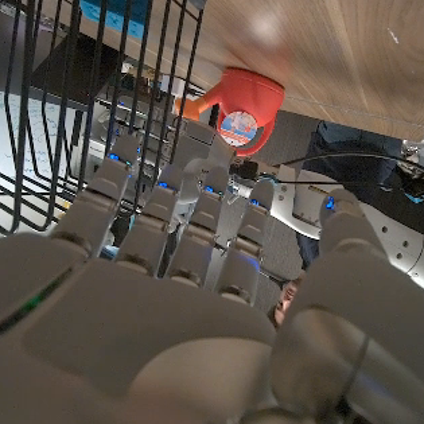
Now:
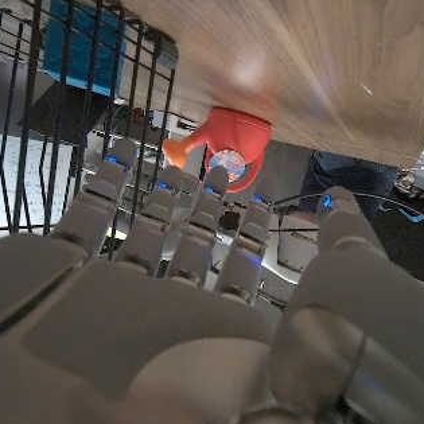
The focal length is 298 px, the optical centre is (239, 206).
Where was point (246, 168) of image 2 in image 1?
[258, 132]
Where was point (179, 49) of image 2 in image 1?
out of view
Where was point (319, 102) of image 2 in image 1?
[340, 54]
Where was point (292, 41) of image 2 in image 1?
out of view
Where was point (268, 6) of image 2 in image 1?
out of view
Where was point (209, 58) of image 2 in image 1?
[236, 0]
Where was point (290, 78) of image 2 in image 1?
[316, 25]
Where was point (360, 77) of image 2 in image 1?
[388, 21]
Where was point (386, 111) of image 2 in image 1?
[408, 65]
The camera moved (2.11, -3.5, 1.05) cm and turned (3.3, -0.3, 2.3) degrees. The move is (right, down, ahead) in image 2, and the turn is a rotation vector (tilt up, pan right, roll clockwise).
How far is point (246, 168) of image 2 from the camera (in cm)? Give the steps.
In image 1: (258, 132)
Lens distortion: small, but non-square pixels can throw off triangulation
Depth by eye ≈ 58.9 cm
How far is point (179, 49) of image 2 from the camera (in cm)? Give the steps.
In image 1: out of view, so can't triangulate
Depth by eye ≈ 28.8 cm
